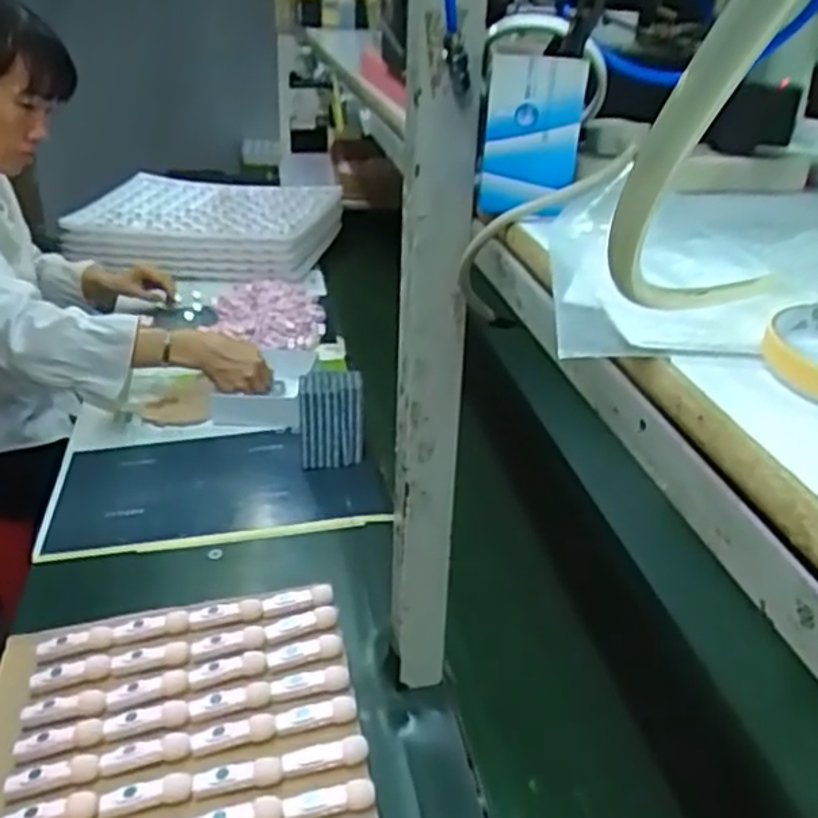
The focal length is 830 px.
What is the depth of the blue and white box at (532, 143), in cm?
47.1
